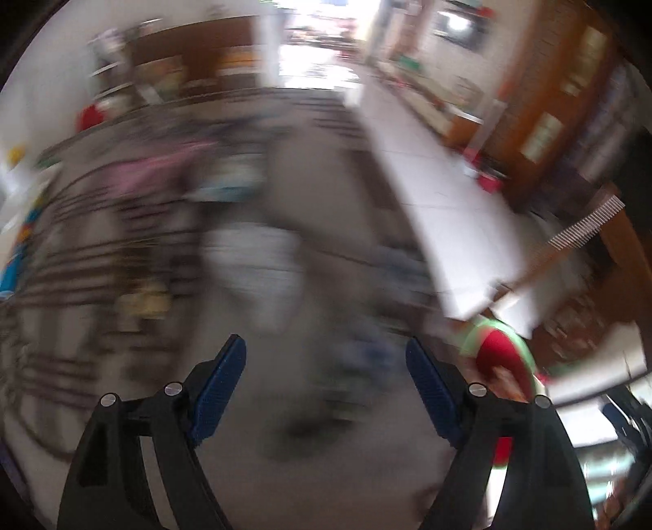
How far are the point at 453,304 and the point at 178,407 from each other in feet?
4.207

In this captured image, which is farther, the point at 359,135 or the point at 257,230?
the point at 359,135

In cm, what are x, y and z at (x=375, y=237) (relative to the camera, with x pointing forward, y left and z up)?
(26.8, -5.4, 4.1)

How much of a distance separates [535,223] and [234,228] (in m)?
2.592

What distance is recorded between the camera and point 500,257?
138.1 centimetres

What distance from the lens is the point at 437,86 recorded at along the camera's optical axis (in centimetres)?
209.4

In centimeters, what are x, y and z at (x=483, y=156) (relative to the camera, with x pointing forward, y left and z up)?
(170.1, -137.3, 103.4)

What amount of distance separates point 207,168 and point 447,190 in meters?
1.736

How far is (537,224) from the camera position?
1.730 meters

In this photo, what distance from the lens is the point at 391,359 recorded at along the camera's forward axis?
0.205m

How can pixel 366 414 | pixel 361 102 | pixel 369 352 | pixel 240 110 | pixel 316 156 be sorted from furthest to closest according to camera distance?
pixel 361 102
pixel 240 110
pixel 316 156
pixel 369 352
pixel 366 414

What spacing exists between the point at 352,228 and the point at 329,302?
3.58 inches

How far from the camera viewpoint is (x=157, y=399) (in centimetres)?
6.2

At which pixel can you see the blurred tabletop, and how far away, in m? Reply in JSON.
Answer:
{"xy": [285, 469], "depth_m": 0.148}

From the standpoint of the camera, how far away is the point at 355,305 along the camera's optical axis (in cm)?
22.5

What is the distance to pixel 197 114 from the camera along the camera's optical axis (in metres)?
0.357

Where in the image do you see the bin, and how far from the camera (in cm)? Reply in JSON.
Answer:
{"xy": [499, 351], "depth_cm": 35.7}

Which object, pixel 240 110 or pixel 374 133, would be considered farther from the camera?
pixel 374 133

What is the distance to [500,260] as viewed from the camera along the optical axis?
1.366 m
